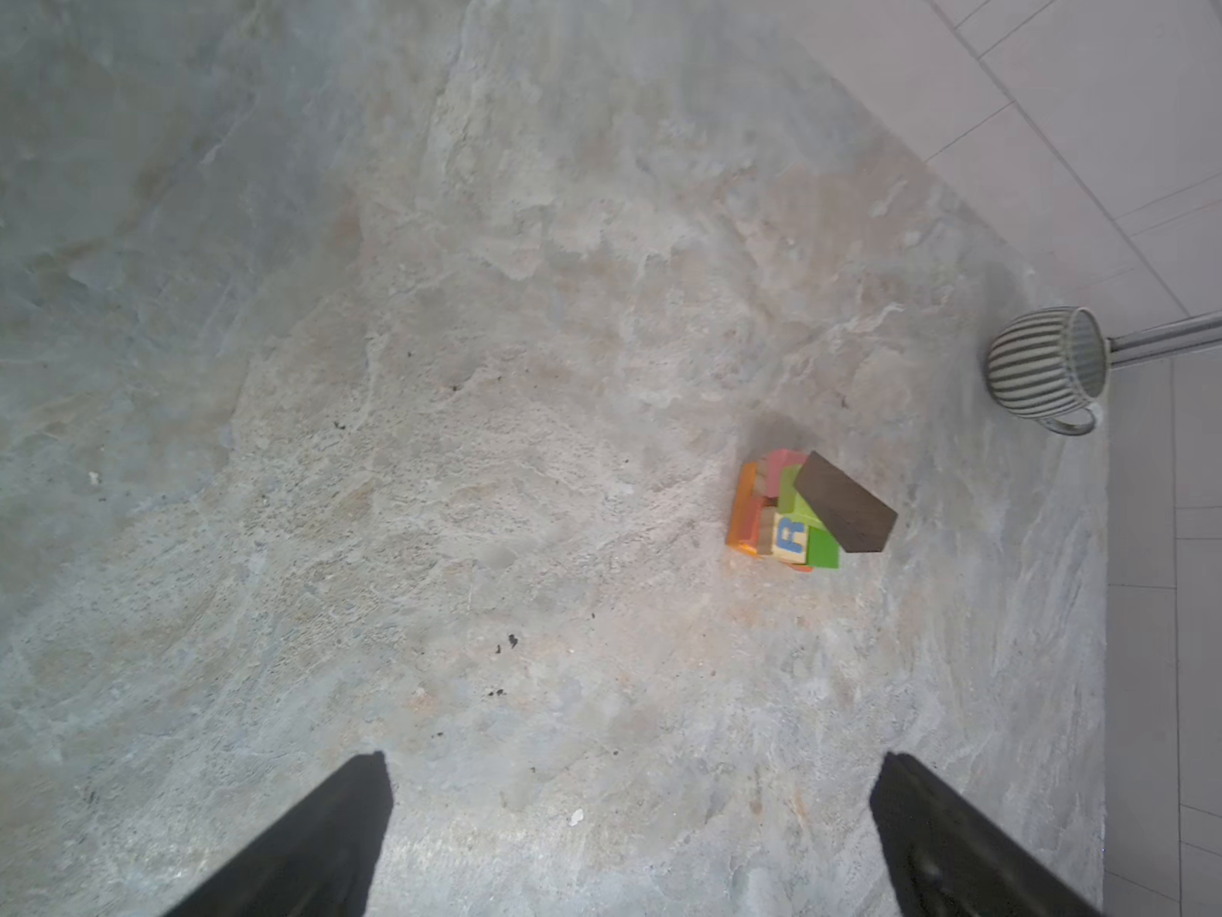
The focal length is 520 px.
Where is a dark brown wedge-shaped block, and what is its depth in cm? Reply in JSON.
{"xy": [855, 515], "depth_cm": 34.6}
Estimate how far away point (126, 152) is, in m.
0.22
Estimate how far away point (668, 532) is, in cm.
34.4
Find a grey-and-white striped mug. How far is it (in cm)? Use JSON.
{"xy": [1046, 364], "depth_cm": 51.4}
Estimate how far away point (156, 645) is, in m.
0.21
